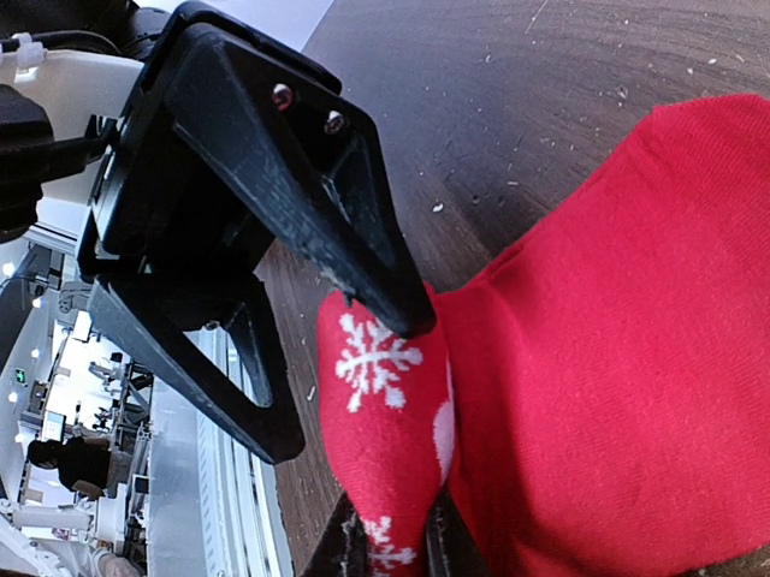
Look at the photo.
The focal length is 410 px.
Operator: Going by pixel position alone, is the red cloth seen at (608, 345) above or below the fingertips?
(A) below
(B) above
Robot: (B) above
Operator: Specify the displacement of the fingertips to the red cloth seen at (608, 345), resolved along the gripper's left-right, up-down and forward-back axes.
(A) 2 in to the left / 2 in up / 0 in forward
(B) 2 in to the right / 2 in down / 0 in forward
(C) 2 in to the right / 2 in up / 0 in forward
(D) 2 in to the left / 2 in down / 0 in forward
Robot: (C) 2 in to the right / 2 in up / 0 in forward
